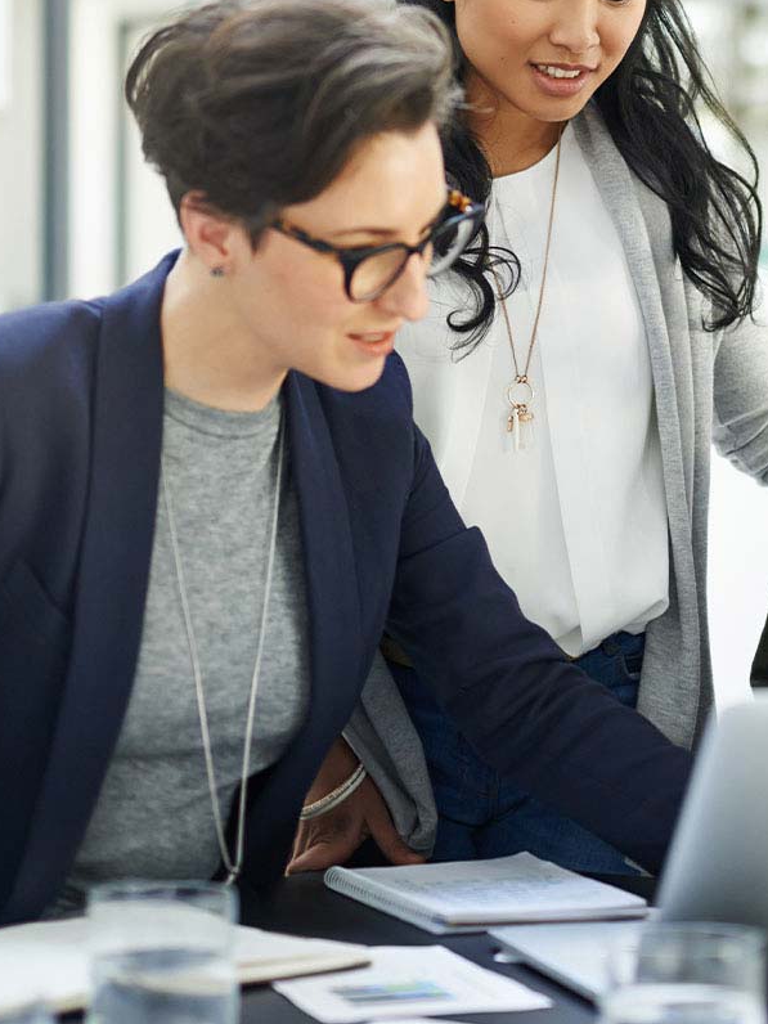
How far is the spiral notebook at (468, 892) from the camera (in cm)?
151.8
